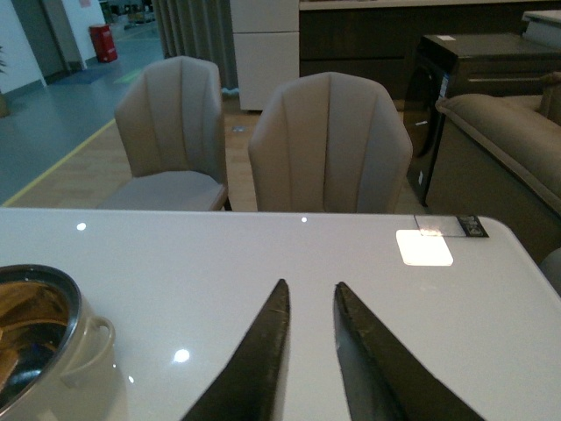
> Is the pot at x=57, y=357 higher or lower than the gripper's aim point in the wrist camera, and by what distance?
0.23m down
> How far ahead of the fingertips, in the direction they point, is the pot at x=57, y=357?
0.15m
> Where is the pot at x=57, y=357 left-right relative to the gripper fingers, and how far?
0.23m to the left
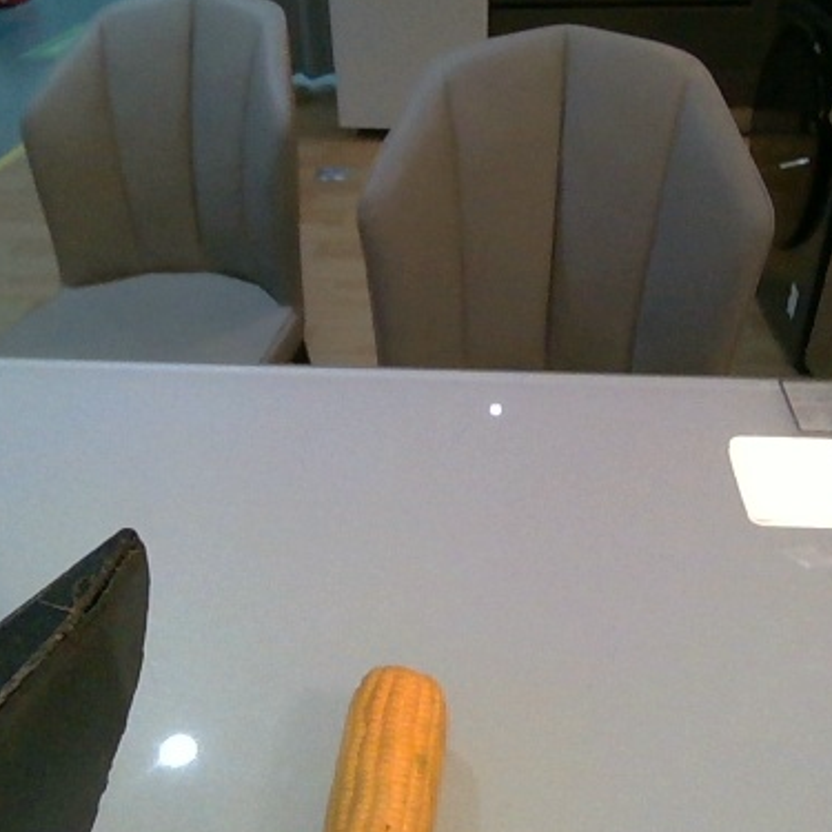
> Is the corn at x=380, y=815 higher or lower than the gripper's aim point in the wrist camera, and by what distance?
0.29m down
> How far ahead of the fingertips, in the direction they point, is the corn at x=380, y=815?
0.16m
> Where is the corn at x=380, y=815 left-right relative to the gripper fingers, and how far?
0.03m to the left
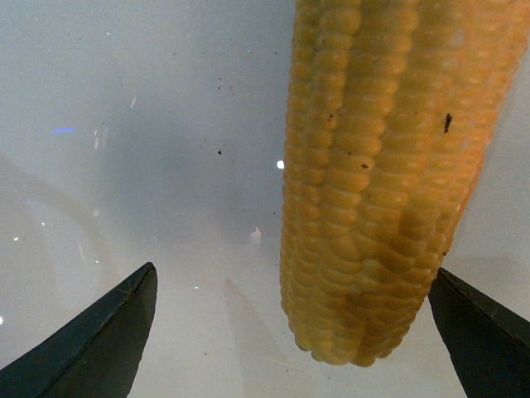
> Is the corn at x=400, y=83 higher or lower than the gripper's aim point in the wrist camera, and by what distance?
0.06m up
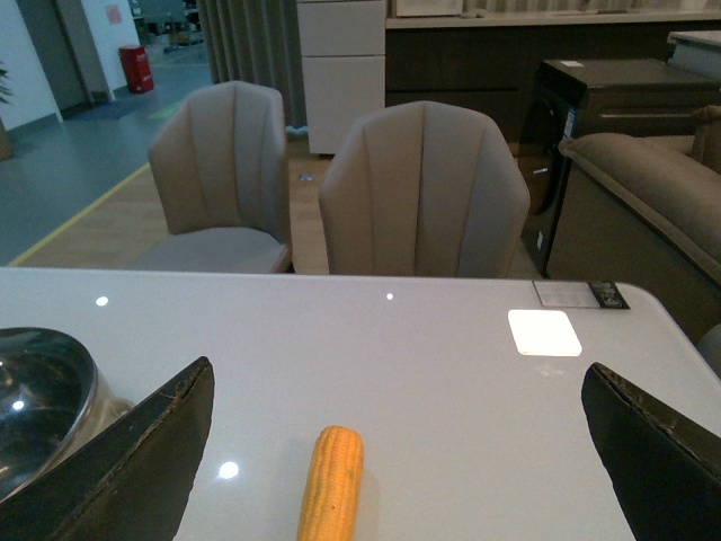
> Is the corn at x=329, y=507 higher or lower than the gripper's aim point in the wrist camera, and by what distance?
0.29m down
